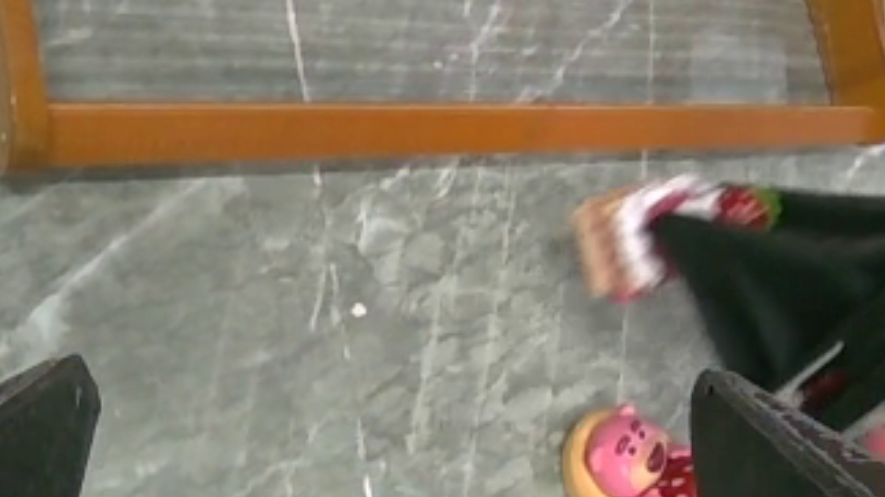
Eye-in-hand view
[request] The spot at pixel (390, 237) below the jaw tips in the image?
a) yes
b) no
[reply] b)
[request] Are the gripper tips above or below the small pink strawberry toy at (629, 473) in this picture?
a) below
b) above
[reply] b)
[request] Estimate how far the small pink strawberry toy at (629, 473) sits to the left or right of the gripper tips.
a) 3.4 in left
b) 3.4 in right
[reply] b)
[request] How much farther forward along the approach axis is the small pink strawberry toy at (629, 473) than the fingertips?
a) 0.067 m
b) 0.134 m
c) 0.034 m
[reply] b)
